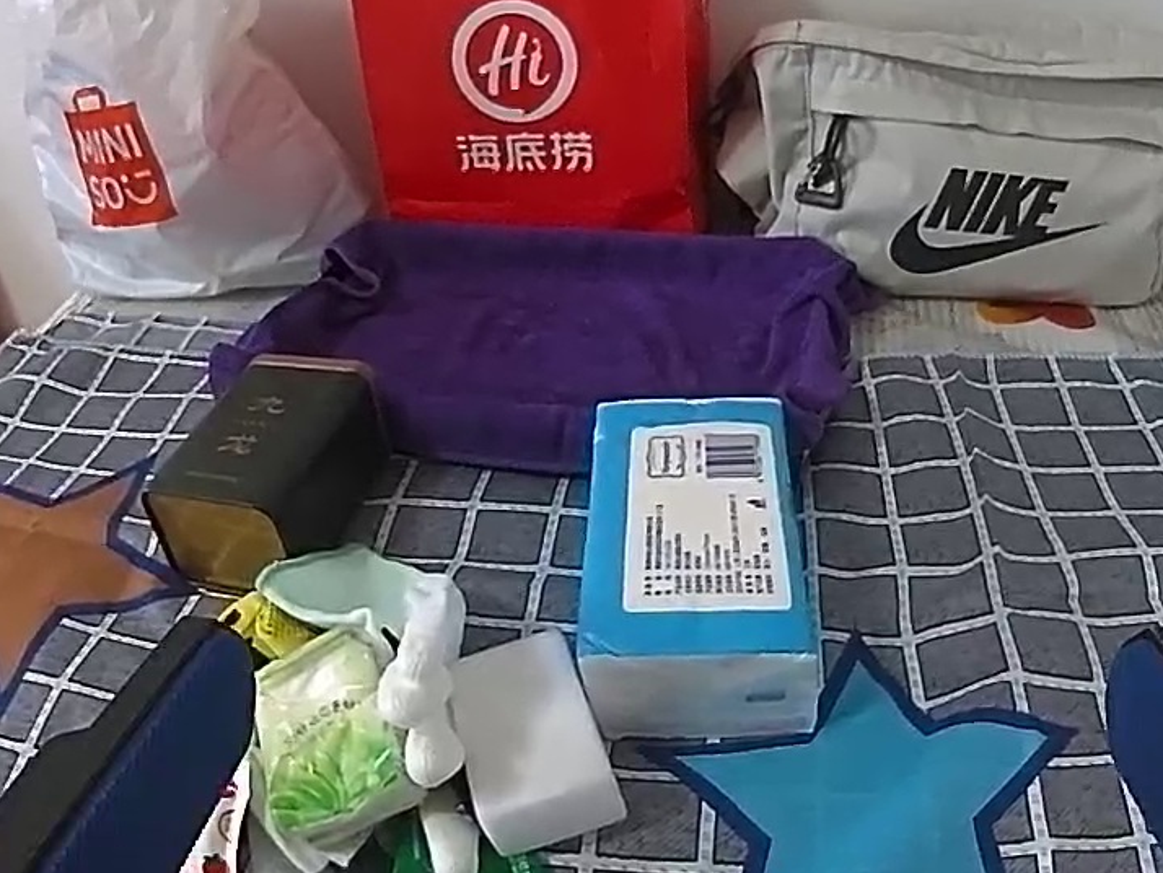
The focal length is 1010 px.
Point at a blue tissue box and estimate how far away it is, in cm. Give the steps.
Position in the image: (693, 572)
Opposite edges: (583, 569), (808, 569)
Apparent span = 808 - 583 = 225 px
Physical span: about 8.8 cm
Depth = focal length * physical span / apparent span = 1010 * 8.8 / 225 = 39.5 cm
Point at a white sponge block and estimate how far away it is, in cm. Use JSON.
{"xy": [539, 779], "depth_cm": 32.8}
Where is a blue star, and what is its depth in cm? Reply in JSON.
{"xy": [855, 815], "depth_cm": 34.2}
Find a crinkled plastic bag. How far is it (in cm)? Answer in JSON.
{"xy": [186, 176], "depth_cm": 60.3}
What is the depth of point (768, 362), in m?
0.594
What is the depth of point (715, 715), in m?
0.370
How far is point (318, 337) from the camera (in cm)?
61.1
